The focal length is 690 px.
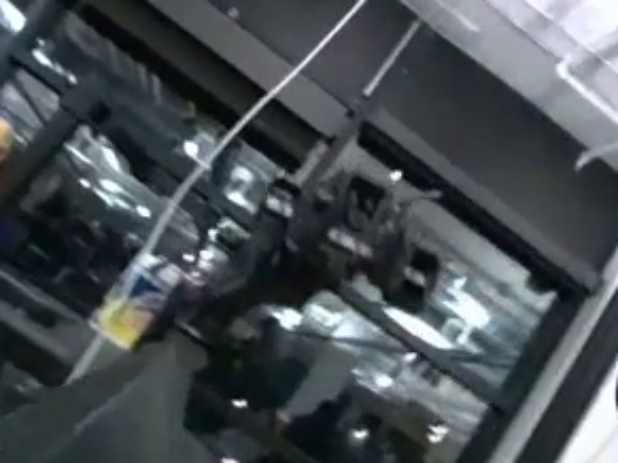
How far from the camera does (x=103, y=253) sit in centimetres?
327.7

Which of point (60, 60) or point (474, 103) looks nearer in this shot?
point (60, 60)

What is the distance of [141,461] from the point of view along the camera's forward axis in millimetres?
91

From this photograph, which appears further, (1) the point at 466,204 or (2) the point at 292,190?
(1) the point at 466,204

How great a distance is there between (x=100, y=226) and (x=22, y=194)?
208.3 cm

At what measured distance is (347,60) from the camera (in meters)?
3.644

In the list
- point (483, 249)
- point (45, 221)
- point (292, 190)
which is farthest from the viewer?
point (483, 249)

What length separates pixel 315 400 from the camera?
11.746ft

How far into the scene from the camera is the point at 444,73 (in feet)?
12.244

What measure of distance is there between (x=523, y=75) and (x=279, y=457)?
2.350 metres

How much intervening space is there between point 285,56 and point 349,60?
0.347m

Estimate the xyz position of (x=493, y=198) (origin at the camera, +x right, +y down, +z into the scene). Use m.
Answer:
(0.987, -0.174, 3.668)

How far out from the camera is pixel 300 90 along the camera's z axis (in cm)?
354.1

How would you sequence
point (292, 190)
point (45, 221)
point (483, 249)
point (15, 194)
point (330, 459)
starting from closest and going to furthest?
point (292, 190), point (15, 194), point (45, 221), point (330, 459), point (483, 249)

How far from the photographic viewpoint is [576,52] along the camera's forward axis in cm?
330.0

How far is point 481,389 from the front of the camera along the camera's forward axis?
12.677ft

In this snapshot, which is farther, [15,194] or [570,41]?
[570,41]

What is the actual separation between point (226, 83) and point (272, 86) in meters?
0.236

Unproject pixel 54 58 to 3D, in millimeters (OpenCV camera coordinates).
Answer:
(-1254, -851, 3408)

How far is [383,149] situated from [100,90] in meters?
2.514

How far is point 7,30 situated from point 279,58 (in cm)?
132.3

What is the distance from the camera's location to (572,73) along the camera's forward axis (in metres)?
3.425

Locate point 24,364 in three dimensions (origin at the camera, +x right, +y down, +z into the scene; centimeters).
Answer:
(-44.8, 20.9, 107.9)
